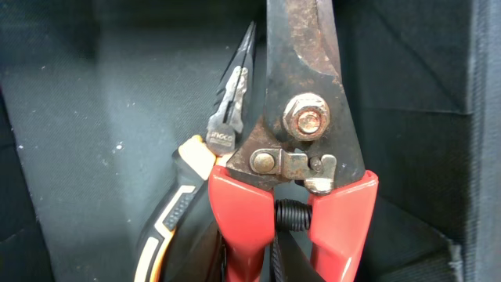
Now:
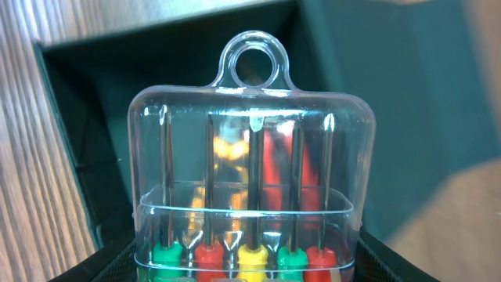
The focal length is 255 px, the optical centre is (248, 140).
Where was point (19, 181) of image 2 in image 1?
out of view
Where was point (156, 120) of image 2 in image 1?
moved
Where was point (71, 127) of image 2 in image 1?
out of view
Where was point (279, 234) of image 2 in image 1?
moved
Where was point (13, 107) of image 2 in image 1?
out of view
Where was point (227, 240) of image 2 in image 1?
moved
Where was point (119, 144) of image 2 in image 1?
[20, 122]
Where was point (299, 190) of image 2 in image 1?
moved
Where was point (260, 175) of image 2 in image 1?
moved
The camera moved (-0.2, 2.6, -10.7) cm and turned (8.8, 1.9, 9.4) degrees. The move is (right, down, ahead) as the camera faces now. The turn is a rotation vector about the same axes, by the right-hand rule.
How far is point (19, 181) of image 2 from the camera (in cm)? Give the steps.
In image 1: out of view, so can't triangulate
Estimated depth ≈ 21.9 cm
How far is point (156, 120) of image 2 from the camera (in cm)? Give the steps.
In image 1: it moved, so can't triangulate
Estimated depth ≈ 6.4 cm
